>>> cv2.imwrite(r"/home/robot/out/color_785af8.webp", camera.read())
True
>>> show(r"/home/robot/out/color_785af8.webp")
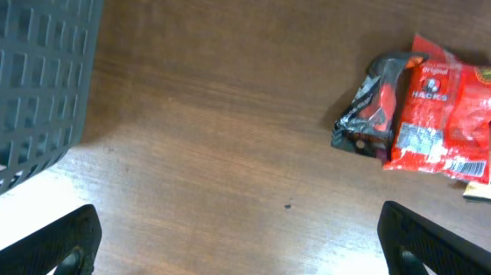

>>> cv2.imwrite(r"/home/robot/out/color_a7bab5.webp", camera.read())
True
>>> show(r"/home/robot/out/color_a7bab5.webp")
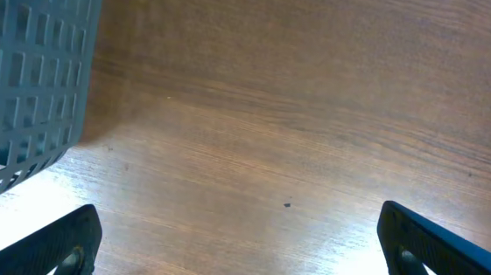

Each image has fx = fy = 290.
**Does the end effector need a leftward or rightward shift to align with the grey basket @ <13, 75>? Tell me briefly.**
I'd say left.

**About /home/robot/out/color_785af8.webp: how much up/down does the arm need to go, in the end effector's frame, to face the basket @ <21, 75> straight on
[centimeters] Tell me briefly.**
Jog 0.2 cm up.

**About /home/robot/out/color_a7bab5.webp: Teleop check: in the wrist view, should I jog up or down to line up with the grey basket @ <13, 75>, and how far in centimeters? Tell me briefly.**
Around 0.5 cm up, I think.

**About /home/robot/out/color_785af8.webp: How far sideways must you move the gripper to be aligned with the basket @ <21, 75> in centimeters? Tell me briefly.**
Estimate: 18.4 cm left.

